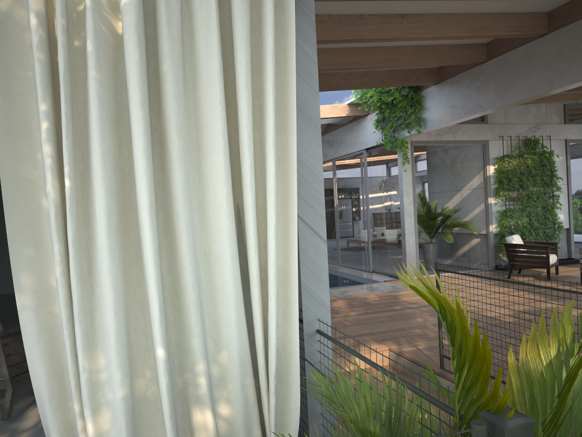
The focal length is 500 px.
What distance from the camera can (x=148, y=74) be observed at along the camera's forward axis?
6.63ft

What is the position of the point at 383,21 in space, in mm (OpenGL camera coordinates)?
(1008, 2143, -5500)

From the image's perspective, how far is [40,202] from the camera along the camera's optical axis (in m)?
1.94

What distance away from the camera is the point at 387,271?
10630 millimetres

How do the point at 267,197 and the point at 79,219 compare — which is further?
the point at 267,197

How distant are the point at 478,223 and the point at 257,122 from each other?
8975 millimetres

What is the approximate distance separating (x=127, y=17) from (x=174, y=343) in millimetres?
1270

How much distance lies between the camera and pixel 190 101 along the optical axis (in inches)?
81.5

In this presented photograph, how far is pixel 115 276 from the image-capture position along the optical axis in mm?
1832

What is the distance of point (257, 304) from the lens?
212 cm

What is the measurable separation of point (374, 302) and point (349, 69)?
11.0ft

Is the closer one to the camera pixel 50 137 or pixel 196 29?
pixel 50 137

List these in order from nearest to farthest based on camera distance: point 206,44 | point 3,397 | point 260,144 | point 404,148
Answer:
point 206,44 < point 260,144 < point 3,397 < point 404,148

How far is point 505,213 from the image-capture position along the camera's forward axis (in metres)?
10.2

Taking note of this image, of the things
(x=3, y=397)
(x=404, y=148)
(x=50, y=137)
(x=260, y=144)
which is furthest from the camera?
(x=404, y=148)

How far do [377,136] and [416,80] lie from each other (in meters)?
2.38

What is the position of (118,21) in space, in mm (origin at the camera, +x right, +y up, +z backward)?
(-681, 775, -1989)

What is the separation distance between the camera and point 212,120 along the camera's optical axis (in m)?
2.03

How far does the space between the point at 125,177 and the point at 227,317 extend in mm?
692

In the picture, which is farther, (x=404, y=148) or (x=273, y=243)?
(x=404, y=148)

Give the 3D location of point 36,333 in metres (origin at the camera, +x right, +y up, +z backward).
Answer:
(-0.96, -0.43, -1.90)

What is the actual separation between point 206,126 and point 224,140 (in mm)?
103

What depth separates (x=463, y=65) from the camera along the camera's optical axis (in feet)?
25.4
